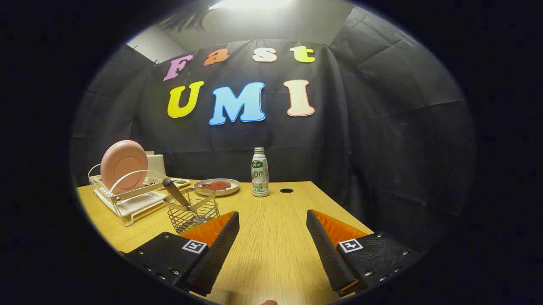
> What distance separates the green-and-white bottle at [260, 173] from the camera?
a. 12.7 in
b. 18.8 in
b
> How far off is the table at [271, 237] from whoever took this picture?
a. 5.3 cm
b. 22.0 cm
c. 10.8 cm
b
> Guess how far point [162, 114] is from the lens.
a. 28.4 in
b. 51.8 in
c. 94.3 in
a
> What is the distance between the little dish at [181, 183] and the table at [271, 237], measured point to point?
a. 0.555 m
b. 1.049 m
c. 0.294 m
a
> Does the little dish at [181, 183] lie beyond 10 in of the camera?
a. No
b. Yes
b
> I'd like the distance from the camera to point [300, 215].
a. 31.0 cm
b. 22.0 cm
a
